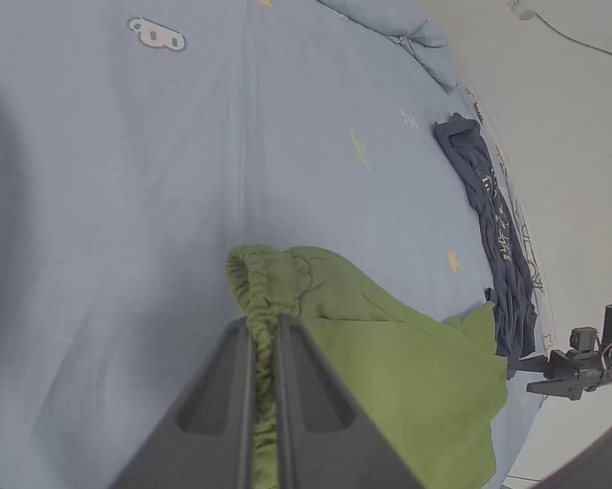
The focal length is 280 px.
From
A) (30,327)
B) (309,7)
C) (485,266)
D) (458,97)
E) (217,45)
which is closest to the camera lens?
(30,327)

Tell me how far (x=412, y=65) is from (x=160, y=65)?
65.8 cm

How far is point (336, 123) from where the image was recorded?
291 millimetres

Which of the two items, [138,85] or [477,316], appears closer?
[138,85]

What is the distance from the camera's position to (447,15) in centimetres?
101.8

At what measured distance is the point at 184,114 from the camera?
17.0 cm

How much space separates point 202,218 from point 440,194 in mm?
392

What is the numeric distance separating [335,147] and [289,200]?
9.7cm

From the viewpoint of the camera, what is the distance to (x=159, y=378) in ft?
0.431

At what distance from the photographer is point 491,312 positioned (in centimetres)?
39.1

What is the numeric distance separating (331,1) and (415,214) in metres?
0.411

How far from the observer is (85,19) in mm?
123

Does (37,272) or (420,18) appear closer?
(37,272)

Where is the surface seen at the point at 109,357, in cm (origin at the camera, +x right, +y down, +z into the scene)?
(-9.4, 6.1, 11.7)

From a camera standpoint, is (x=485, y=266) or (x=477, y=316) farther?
(x=485, y=266)

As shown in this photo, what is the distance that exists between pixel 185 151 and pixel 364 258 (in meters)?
0.179

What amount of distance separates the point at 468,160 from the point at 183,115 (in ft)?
1.941

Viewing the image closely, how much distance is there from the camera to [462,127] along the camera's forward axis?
1.597 feet

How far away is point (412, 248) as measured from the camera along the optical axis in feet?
1.061

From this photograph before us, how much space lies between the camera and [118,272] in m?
0.128

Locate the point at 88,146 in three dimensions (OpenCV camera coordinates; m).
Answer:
(-0.125, -0.051, 0.124)

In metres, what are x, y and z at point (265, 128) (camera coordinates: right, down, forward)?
(-0.033, -0.098, 0.219)

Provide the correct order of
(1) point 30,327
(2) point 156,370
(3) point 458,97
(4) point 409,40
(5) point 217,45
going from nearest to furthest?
(1) point 30,327, (2) point 156,370, (5) point 217,45, (4) point 409,40, (3) point 458,97
